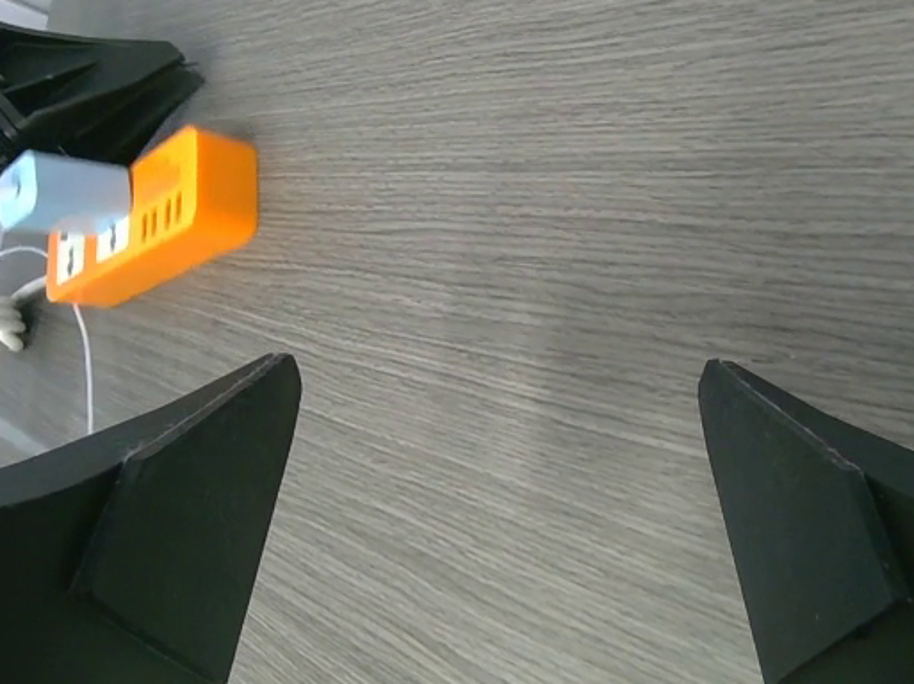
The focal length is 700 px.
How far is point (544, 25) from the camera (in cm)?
23.3
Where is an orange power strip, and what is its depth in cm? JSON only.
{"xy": [195, 186], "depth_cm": 29.9}
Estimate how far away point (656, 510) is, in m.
0.188
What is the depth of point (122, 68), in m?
0.342
